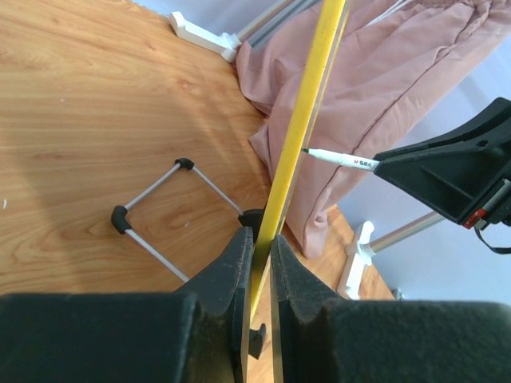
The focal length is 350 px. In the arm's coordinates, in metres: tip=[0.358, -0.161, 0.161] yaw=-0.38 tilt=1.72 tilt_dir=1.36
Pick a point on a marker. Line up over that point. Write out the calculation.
Marker: at (345, 159)
Going straight down, the gripper lands at: (82, 355)
Error right in the picture ≈ 0.079 m
Error up in the picture ≈ 0.141 m
Picture right, in the arm's axes = (cos(yaw), sin(yaw)) = (cos(-0.38), sin(-0.38)) = (0.929, -0.371)
Picture up, in the arm's axes = (-sin(yaw), cos(yaw)) = (0.371, 0.929)
Move = error right · picture right + error up · picture up = 0.079 · (0.929, -0.371) + 0.141 · (0.371, 0.929) = (0.126, 0.102) m
Target = tip + move = (0.358, -0.161) + (0.126, 0.102) = (0.484, -0.059) m
Distance to move = √(0.126² + 0.102²) = 0.162 m
Lined up to begin with (within 0.02 m)? 0.162 ≥ 0.02, so no
